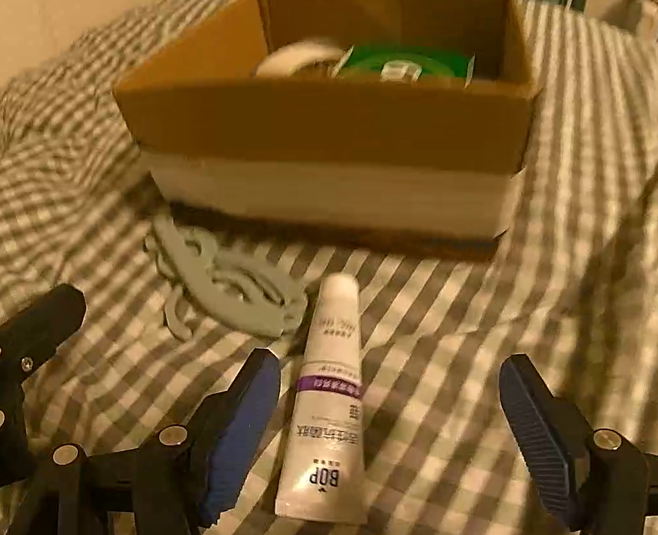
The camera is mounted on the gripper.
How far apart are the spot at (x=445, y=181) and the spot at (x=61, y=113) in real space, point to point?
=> About 43.4 cm, straight-line.
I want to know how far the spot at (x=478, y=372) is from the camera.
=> 17.0 cm, roughly.
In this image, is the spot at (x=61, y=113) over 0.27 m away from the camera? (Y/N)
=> Y.
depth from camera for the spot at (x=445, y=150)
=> Its depth is about 15.9 cm.
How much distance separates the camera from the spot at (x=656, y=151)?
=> It's 23.3 cm away.
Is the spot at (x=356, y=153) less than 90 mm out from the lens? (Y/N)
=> N.
